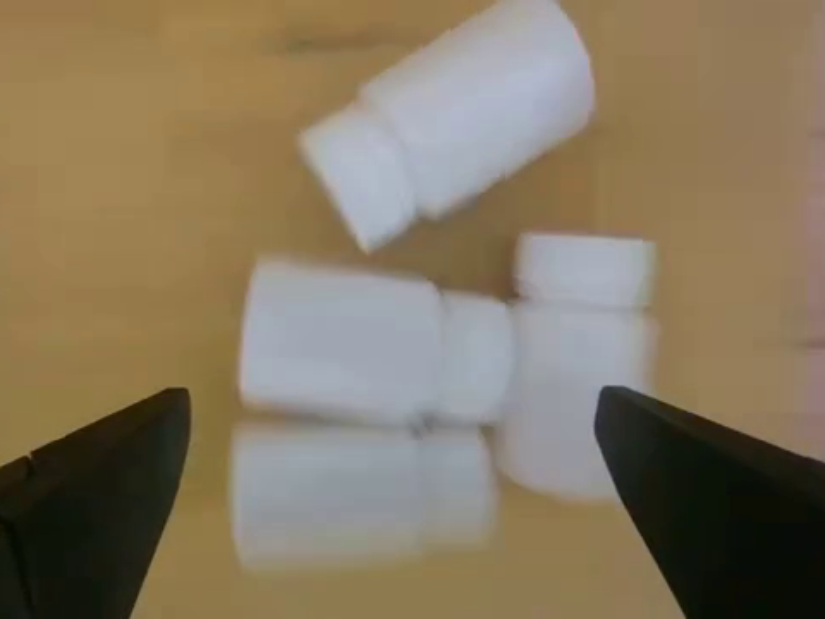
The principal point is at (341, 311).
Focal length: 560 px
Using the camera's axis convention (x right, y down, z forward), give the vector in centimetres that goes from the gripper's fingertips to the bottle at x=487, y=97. (2.2, -6.8, 1.8)
